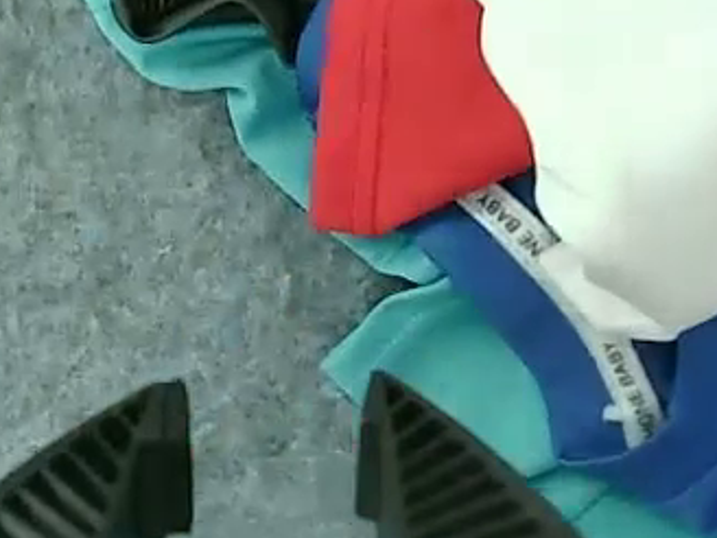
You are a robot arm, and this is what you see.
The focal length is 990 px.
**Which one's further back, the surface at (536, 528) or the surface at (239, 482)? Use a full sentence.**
Looking at the surface at (536, 528) and the surface at (239, 482), the one further back is the surface at (239, 482).

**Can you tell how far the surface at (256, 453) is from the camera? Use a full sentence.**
The camera sees the surface at (256, 453) at a depth of 25.2 cm.

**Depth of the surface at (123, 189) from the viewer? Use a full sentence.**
The surface at (123, 189) is at a depth of 23.9 cm.

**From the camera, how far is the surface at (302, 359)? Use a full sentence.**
From the lens, the surface at (302, 359) is about 25.0 cm away.

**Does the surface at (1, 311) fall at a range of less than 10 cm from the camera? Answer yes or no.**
No.

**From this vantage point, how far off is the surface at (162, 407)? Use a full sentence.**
By my estimate, the surface at (162, 407) is 12.6 cm from the camera.

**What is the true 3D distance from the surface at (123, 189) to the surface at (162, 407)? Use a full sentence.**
Going straight from the surface at (123, 189) to the surface at (162, 407) covers 12.4 cm.

